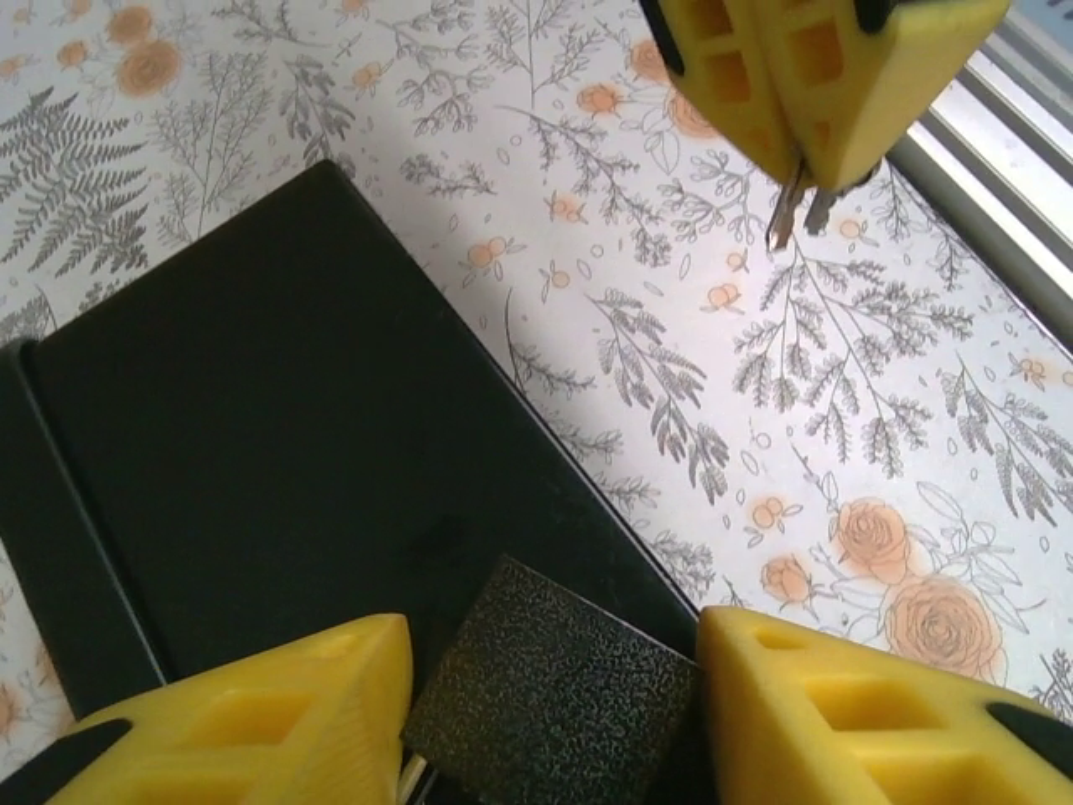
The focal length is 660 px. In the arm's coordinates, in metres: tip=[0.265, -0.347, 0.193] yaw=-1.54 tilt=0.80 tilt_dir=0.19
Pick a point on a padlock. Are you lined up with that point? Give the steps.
Padlock: at (550, 721)
Going straight down, the gripper lands at: (554, 642)
Error right in the picture ≈ 0.000 m
Error up in the picture ≈ -0.010 m
Picture right, in the arm's axes = (cos(yaw), sin(yaw)) = (cos(-1.54), sin(-1.54)) = (0.031, -1.000)
Picture up, in the arm's axes = (-sin(yaw), cos(yaw)) = (1.000, 0.031)
Move = error right × picture right + error up × picture up = 0.000 × (0.031, -1.000) + (-0.010) × (1.000, 0.031) = (-0.010, 0.000) m
Goal = tip + move = (0.265, -0.347) + (-0.010, 0.000) = (0.255, -0.347) m
Length of the move = √((-0.010)² + 0.000²) = 0.010 m
Lined up (within 0.02 m)? 0.010 < 0.02, so yes
